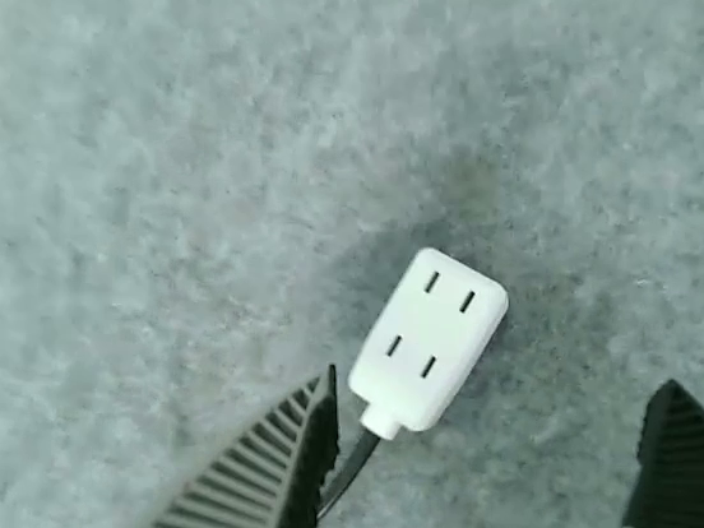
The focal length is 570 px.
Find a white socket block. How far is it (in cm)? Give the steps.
Location: (427, 339)
Endpoints: (384, 413), (469, 267)
Span in pixels = sqrt((469 - 384)**2 + (413 - 267)**2) = 169 px
True span ~ 5.0 cm
Distance = focal length * true span / span in pixels = 570 * 5.0 / 169 = 16.9 cm
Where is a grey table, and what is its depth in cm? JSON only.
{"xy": [143, 130], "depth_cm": 23.3}
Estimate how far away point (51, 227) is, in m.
0.234
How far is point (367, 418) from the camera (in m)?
0.176
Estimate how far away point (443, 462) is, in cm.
17.9
